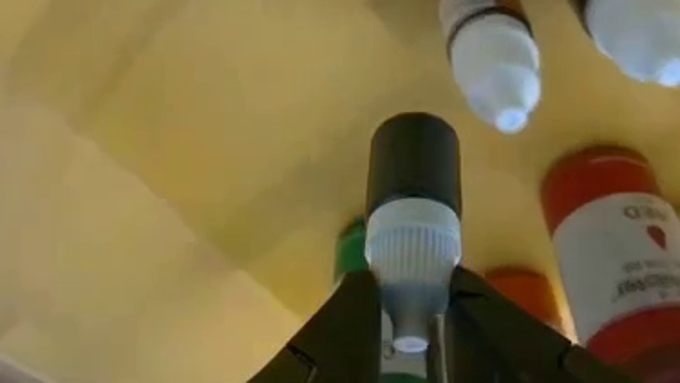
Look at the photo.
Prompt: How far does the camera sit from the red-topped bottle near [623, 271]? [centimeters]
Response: 13.9 cm

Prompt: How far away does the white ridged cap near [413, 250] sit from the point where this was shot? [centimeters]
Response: 10.1 cm

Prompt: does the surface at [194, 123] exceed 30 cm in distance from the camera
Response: no

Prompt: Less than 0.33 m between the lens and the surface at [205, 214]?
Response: yes

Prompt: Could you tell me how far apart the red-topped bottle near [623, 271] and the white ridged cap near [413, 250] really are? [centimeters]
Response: 6.8 cm

